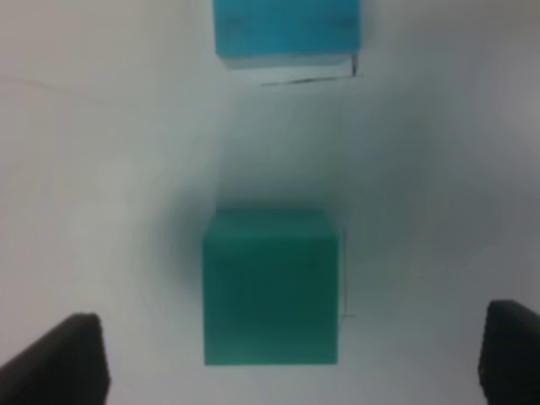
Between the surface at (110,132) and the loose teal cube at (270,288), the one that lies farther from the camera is the surface at (110,132).
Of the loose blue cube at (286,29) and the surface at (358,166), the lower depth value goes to the loose blue cube at (286,29).
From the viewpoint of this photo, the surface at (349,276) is seven inches away.
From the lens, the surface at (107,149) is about seven inches away.
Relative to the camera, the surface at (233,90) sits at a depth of seven inches.
